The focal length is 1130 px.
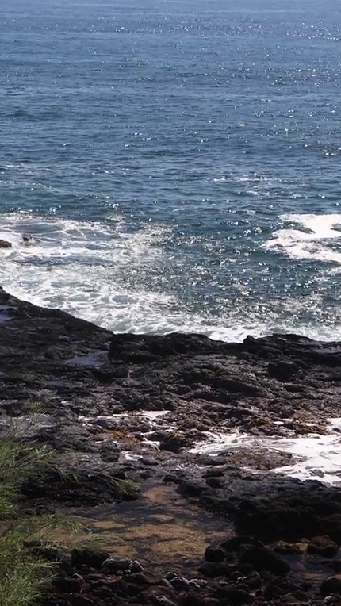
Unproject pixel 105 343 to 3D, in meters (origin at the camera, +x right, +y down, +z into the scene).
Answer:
(-1.90, 1.19, 32.90)

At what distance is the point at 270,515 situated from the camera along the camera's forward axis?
22.2 m

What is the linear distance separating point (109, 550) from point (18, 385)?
921cm

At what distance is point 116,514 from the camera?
74.6 feet

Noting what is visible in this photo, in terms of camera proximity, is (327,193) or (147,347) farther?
(327,193)

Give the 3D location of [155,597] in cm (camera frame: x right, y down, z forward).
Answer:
(-24, 490, 1872)

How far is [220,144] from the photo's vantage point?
73.0 metres

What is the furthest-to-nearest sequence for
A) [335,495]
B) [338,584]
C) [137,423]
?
[137,423] > [335,495] > [338,584]

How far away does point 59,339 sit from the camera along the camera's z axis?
33.0 m

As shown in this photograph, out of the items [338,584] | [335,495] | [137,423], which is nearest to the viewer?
[338,584]

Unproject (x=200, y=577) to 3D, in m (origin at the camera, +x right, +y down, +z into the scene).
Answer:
(0.53, 4.88, 19.96)

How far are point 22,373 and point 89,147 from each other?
137 feet

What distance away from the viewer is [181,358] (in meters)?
31.2

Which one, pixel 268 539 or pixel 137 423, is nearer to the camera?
pixel 268 539

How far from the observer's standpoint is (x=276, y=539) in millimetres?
21937

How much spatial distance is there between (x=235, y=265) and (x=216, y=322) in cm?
740

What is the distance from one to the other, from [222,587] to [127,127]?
62775 mm

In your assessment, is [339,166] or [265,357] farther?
[339,166]

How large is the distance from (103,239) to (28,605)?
37.5 metres

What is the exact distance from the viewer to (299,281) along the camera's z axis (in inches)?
1680

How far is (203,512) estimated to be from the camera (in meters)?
23.0

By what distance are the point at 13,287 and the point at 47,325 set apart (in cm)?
639

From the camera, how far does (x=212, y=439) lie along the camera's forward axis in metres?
27.1
